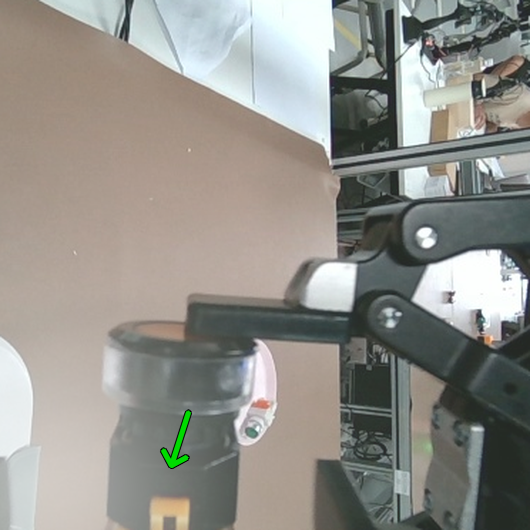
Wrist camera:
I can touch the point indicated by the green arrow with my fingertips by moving 0 cm to the right, 3 cm up and 4 cm back.
